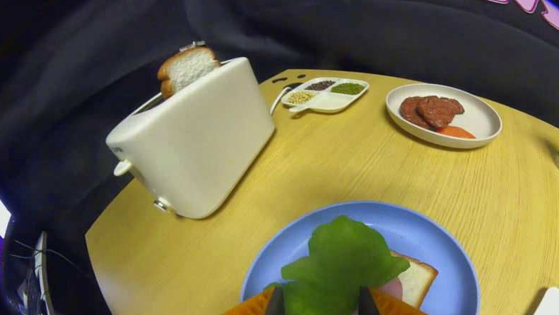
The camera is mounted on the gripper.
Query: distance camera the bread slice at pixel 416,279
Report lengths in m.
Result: 0.136 m
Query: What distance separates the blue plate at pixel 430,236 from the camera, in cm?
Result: 16.8 cm
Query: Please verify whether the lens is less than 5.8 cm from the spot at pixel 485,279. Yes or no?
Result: No
